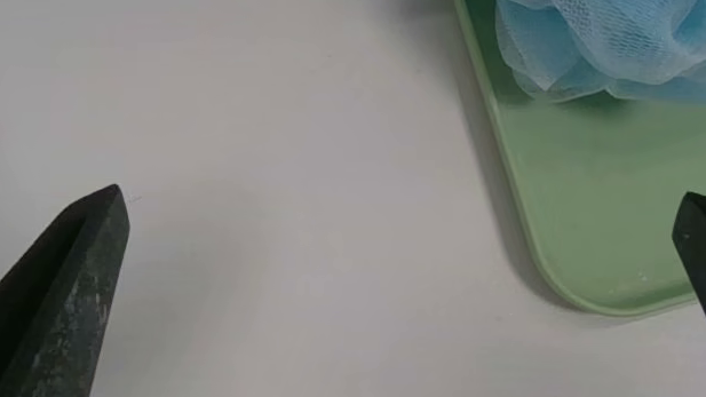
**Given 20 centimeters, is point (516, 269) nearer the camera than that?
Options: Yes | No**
No

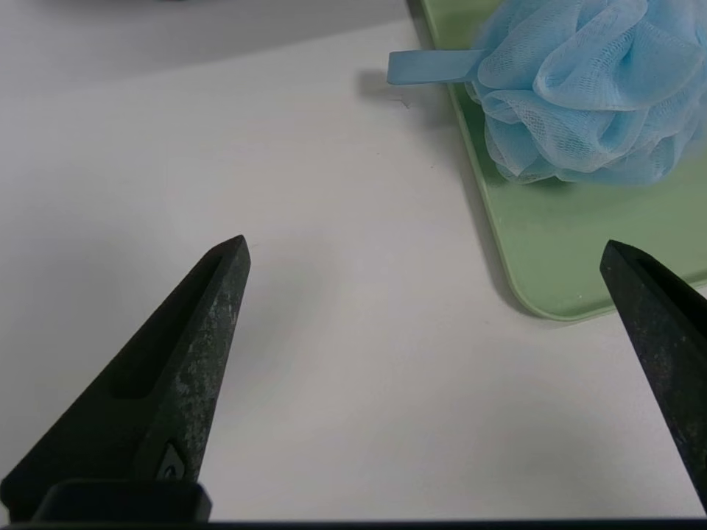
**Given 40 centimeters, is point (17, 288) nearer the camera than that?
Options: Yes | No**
Yes

